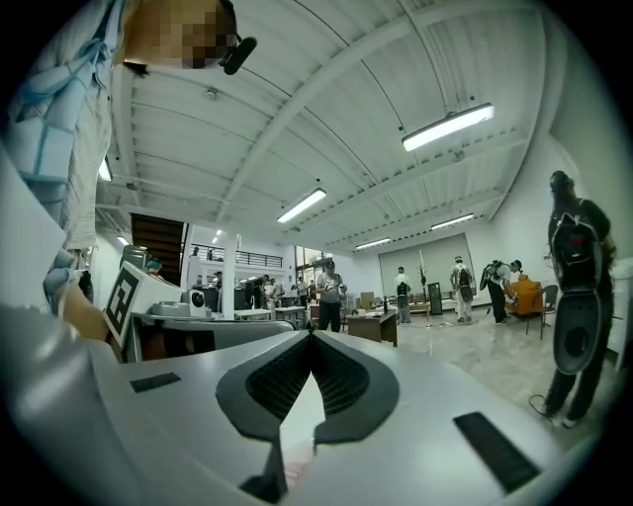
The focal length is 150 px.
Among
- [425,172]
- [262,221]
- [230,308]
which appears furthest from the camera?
[262,221]

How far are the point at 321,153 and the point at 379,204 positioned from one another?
5.940ft

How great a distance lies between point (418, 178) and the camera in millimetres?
1896

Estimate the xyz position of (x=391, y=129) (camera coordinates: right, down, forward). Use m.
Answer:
(0.940, -1.540, 1.356)

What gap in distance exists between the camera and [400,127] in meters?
1.303

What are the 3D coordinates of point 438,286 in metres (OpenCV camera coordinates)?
(3.983, 0.931, 3.881)

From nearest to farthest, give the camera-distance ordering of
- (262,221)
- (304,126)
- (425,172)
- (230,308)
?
1. (304,126)
2. (425,172)
3. (230,308)
4. (262,221)

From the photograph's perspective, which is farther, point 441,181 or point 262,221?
point 262,221

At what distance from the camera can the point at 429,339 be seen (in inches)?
85.30

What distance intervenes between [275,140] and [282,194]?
107.6 cm

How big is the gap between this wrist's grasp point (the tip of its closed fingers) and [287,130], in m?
2.010

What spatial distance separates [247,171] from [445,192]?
3741mm

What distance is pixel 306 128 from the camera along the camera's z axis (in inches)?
54.87

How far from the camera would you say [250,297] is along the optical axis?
11.384 feet

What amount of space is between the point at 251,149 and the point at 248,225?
2105mm

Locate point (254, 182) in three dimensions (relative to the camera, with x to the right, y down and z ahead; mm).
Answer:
(-954, -1213, 2178)

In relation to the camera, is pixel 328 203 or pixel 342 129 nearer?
pixel 342 129

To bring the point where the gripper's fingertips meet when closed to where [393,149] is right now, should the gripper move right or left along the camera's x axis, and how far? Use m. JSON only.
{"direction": "right", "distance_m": 1.097}

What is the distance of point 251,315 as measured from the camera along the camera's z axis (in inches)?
108.15

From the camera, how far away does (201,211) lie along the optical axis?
257.7 centimetres

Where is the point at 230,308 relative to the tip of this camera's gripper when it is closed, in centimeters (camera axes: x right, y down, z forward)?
(-161.0, 96.6, 251.3)

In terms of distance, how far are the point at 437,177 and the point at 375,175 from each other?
1.243 m

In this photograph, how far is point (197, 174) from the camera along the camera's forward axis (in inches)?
69.58

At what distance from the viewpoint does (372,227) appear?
411.8 centimetres

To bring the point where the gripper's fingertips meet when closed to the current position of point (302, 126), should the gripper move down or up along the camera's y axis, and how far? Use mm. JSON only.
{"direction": "up", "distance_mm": 1531}

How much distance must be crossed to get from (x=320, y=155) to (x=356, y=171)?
2.092 feet
